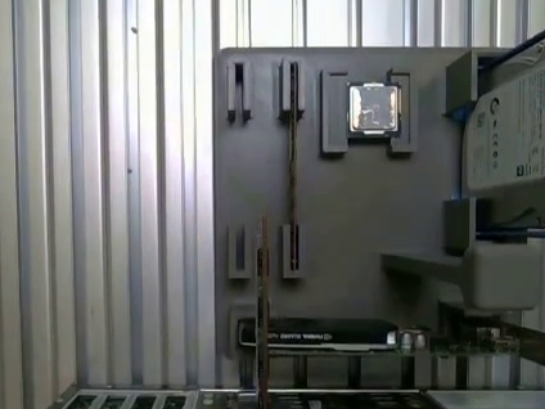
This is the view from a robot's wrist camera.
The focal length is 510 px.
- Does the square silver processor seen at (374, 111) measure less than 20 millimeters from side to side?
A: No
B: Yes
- A
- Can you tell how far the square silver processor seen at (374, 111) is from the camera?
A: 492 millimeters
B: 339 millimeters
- B
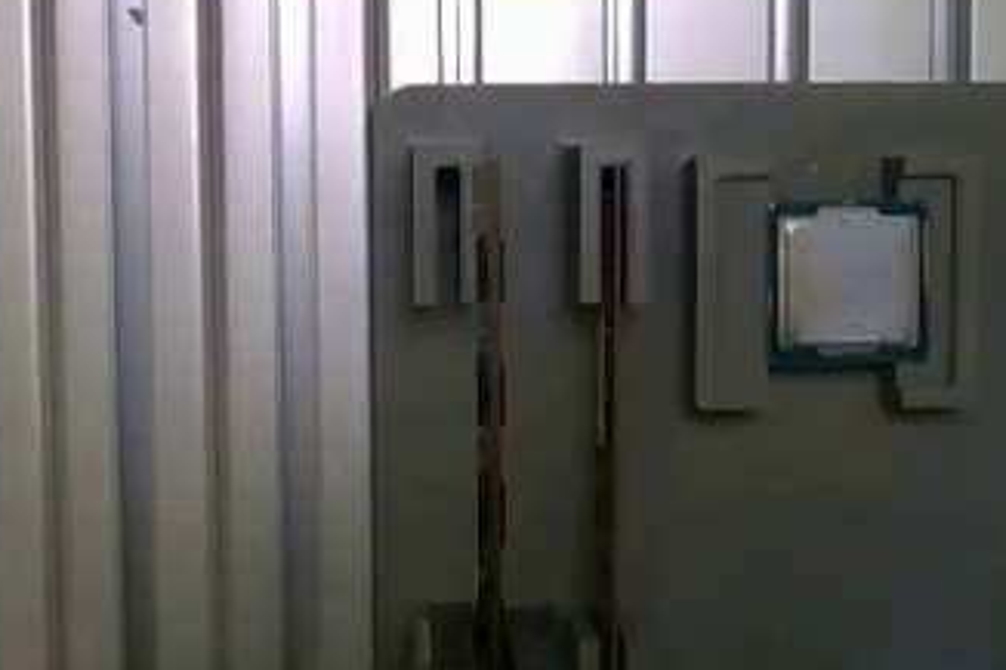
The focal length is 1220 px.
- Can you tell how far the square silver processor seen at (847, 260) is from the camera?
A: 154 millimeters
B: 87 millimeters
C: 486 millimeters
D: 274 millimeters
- D
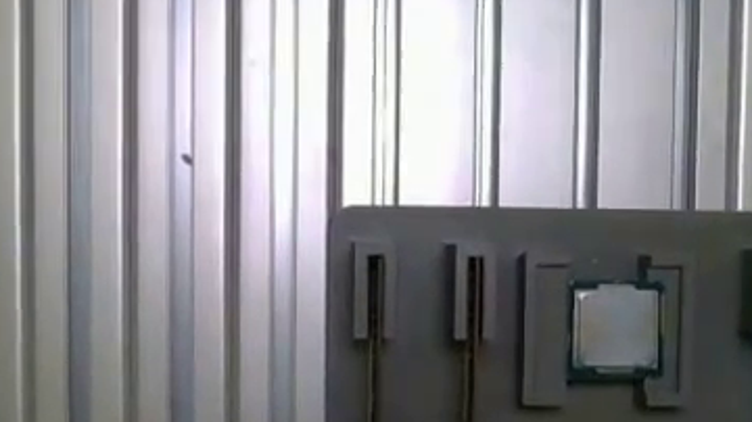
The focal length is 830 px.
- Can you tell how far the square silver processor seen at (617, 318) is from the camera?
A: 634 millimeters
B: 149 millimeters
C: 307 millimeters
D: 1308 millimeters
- C
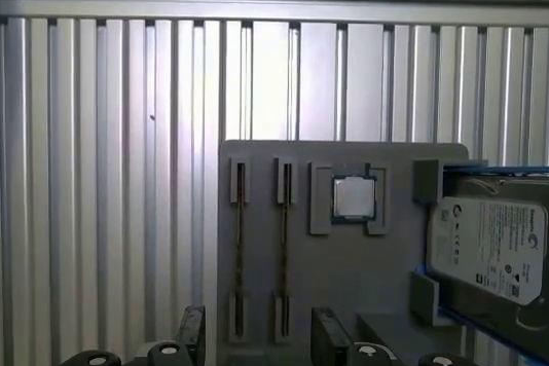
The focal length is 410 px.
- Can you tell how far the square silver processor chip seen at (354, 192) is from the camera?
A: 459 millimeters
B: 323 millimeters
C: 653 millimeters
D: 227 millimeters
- B
